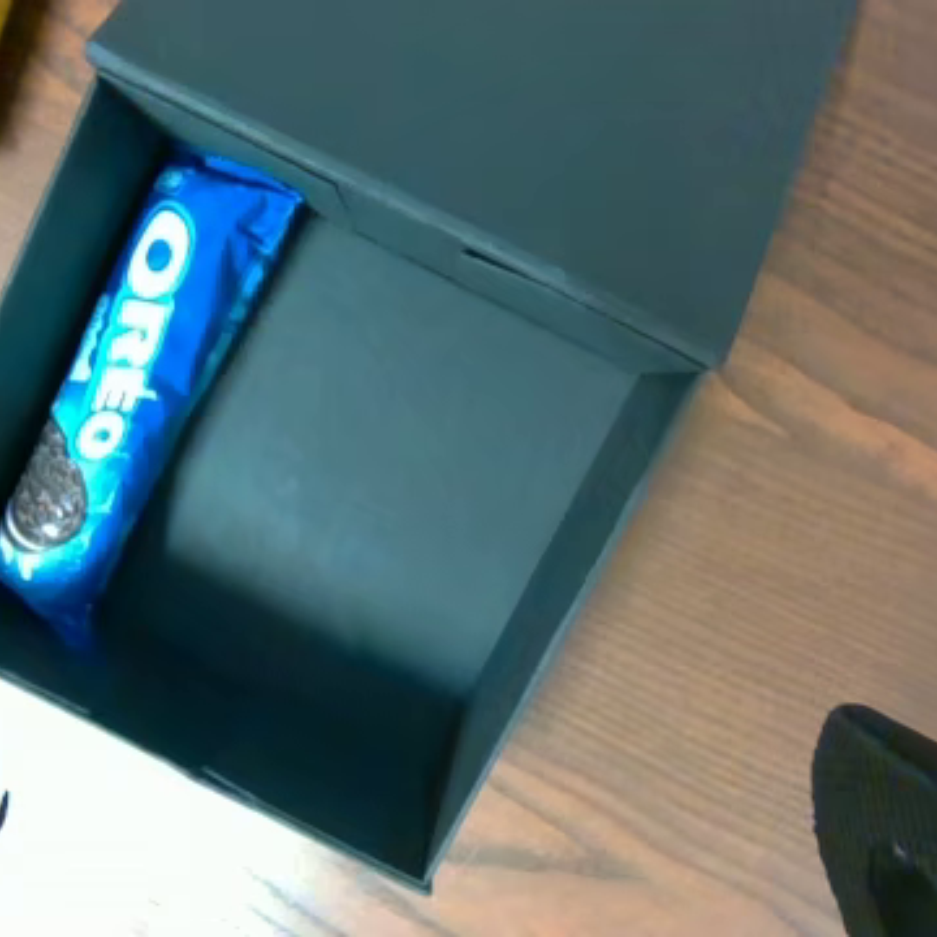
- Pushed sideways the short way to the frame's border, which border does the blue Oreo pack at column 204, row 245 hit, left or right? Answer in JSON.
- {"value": "left"}
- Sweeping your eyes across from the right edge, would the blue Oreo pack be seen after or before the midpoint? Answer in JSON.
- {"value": "after"}
